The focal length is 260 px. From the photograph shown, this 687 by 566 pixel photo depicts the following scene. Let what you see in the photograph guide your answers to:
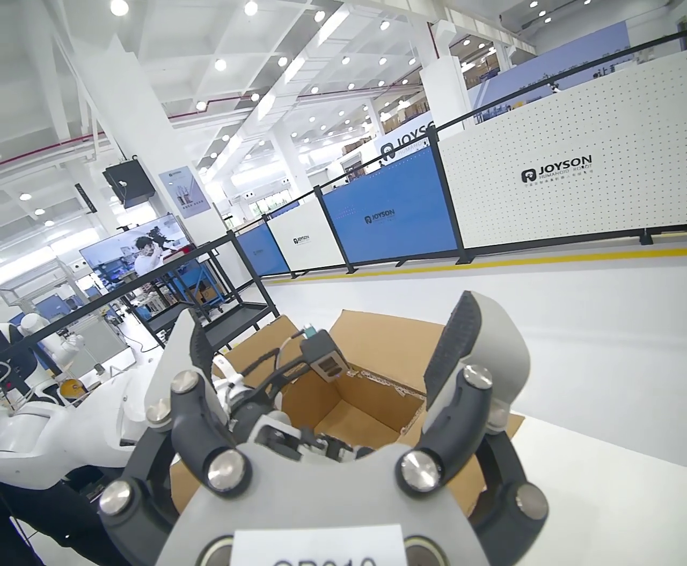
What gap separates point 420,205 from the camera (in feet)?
7.754

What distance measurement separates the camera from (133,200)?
11.654 feet

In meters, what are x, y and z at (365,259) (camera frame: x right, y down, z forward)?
(0.341, -0.256, 3.050)

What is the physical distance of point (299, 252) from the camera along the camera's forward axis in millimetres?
3651

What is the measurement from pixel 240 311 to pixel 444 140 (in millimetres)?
1994

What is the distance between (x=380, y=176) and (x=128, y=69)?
4.023 m

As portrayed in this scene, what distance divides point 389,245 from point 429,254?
0.428 meters

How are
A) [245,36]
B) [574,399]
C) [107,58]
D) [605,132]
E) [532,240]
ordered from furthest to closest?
[245,36], [107,58], [532,240], [605,132], [574,399]

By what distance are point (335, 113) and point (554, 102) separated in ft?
17.151

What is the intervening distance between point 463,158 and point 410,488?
7.893 ft

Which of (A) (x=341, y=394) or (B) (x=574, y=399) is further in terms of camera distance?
(B) (x=574, y=399)

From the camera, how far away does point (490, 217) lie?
208.7 centimetres

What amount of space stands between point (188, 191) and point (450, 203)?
354.2 cm

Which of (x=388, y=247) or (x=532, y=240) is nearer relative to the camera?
(x=532, y=240)

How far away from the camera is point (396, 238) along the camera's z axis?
267.5 centimetres

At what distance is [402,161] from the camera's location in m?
2.263

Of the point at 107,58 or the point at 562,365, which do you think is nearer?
the point at 562,365

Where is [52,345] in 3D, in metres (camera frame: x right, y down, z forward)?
(-1.460, 0.321, 1.260)

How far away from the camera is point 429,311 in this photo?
1.903 metres

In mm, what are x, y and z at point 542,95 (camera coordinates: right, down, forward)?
(1407, -1278, 1621)

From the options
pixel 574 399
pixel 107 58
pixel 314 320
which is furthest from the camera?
pixel 107 58

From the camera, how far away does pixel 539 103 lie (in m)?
1.551

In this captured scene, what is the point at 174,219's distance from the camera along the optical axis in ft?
10.929
